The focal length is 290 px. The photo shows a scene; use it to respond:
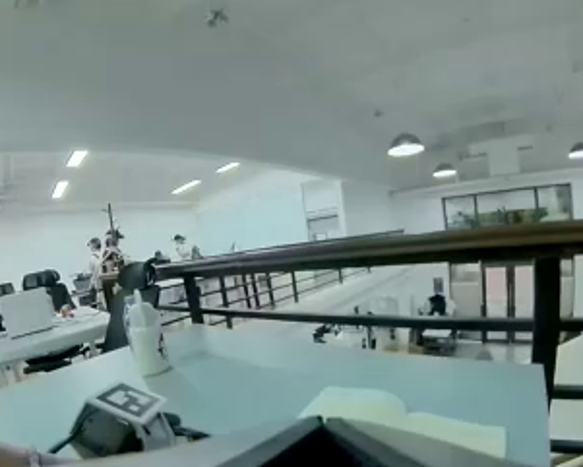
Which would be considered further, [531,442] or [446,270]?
[446,270]

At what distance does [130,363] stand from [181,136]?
3.02 m

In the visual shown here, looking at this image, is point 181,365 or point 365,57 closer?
point 181,365

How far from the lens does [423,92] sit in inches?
185.70

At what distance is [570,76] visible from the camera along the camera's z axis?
342.1 centimetres

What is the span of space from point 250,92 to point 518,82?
14.500 feet

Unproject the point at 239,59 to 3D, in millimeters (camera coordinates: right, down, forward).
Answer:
(-723, -2332, 3710)

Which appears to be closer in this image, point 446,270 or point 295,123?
point 295,123

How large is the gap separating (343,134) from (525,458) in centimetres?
590.0

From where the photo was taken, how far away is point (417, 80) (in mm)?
4397

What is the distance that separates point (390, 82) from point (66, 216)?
7.08 metres

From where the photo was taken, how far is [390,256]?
28.97 inches

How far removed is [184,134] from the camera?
3333mm

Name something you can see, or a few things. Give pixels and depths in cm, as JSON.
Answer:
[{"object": "notebook", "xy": [411, 417], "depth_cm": 36.1}]

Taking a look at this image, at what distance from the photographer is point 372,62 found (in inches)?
158.97

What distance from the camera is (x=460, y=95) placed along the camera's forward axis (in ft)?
15.38

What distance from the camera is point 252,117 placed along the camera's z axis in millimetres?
4031

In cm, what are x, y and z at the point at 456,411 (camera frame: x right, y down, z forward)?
(25.3, 27.2, 35.7)
